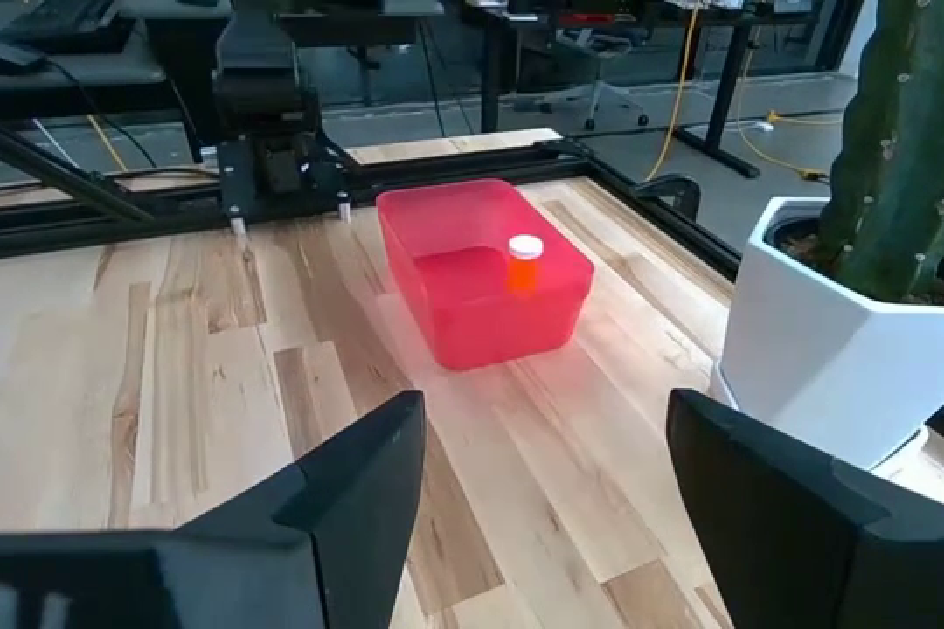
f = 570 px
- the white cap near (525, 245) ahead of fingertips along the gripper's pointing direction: 33.4 centimetres.
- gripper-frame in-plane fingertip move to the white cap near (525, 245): 0.7 centimetres to the right / 4.7 centimetres down.
